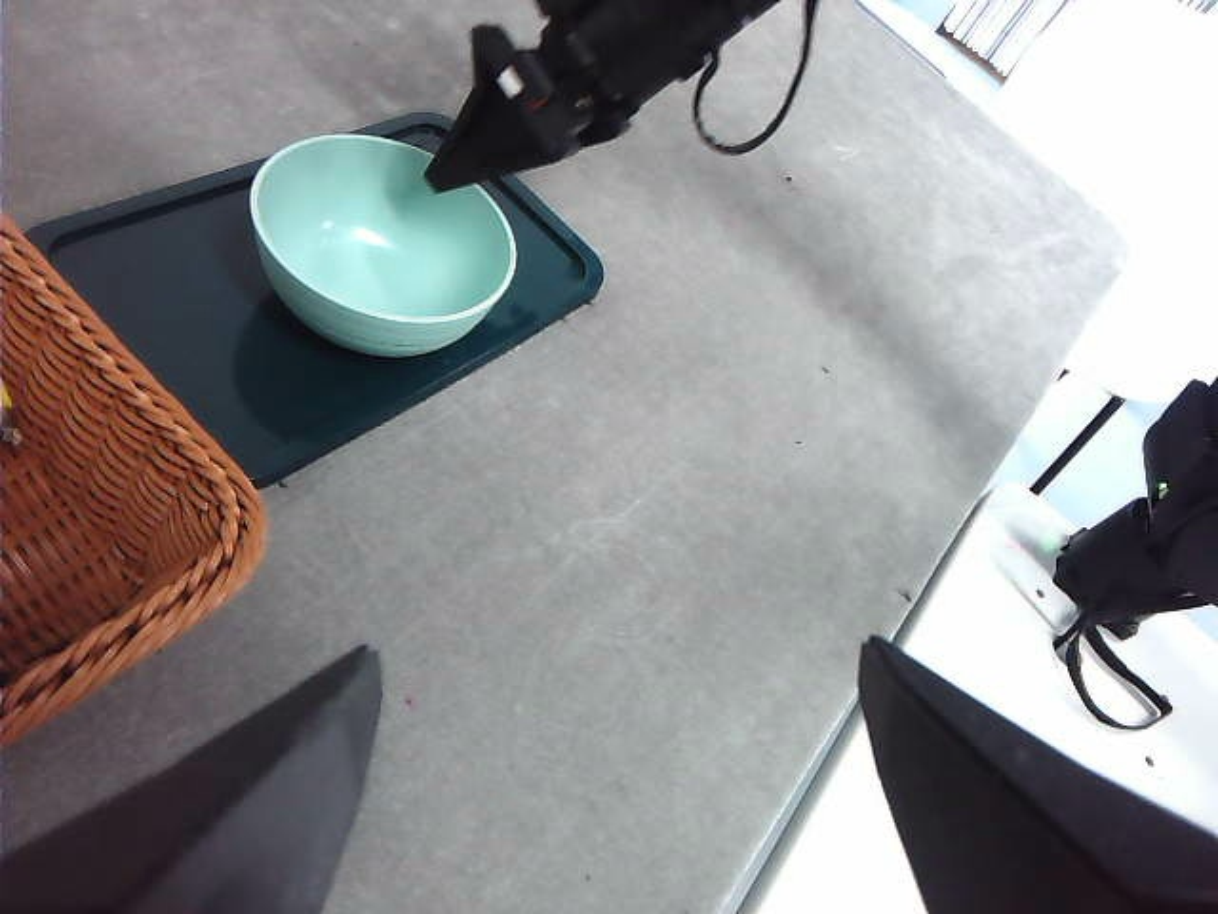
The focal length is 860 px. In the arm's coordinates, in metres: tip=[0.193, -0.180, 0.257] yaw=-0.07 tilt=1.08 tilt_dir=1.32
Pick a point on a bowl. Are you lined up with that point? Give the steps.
Bowl: at (383, 237)
Spot straight below the gripper: below the image
Gap right in the image ≈ -0.070 m
Gap up in the image ≈ 0.336 m
Image right, in the arm's axes = (cos(yaw), sin(yaw)) = (cos(-0.07), sin(-0.07)) = (0.998, -0.070)
Image up, in the arm's axes = (-sin(yaw), cos(yaw)) = (0.070, 0.998)
Move = gap right × image right + gap up × image up = -0.070 × (0.998, -0.070) + 0.336 × (0.070, 0.998) = (-0.046, 0.340) m
Goal = tip + move = (0.193, -0.180) + (-0.046, 0.340) = (0.147, 0.160) m
Distance to move = √((-0.046)² + 0.340²) = 0.343 m
Lined up (within 0.02 m)? 0.343 ≥ 0.02, so no
